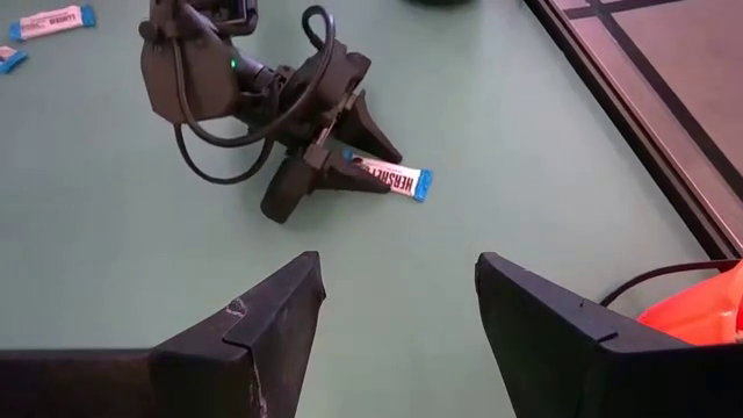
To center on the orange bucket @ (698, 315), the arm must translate right.
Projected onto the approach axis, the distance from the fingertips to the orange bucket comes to 12 cm.
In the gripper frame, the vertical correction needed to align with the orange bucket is 10 cm down.
